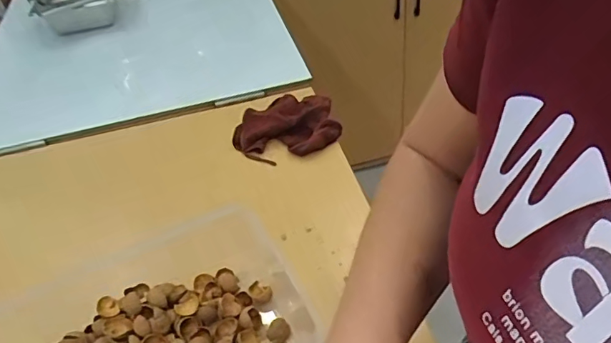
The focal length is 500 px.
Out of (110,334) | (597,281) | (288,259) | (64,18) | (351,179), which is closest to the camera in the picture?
(597,281)

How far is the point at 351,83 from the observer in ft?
4.97

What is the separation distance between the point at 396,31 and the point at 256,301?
45.18 inches

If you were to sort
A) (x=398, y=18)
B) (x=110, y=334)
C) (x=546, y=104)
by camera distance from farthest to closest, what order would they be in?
(x=398, y=18) → (x=110, y=334) → (x=546, y=104)

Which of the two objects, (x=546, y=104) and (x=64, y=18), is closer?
(x=546, y=104)

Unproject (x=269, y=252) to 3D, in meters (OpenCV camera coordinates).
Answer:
(-0.042, 0.095, 0.583)

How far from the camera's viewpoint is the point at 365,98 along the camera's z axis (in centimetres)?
155.8

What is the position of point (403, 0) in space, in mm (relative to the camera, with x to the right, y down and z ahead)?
(283, -492, 1440)

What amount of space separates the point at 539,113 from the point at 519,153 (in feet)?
0.06

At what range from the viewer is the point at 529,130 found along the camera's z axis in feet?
0.64

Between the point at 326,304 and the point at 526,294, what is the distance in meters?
0.36

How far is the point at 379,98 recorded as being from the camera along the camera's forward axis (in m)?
1.58

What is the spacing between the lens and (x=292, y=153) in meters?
0.71

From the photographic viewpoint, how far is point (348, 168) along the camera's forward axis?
0.75 metres

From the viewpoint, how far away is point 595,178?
171 millimetres

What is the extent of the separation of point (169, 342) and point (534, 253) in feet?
1.33

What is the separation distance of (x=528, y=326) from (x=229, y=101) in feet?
2.32

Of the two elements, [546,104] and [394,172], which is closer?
[546,104]

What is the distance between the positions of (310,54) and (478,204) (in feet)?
4.21

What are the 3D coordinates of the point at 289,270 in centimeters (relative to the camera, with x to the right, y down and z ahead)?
(-1.8, 11.2, 56.1)

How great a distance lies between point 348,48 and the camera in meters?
1.47

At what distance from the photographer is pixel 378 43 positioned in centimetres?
148.4

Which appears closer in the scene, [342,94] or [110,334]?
[110,334]
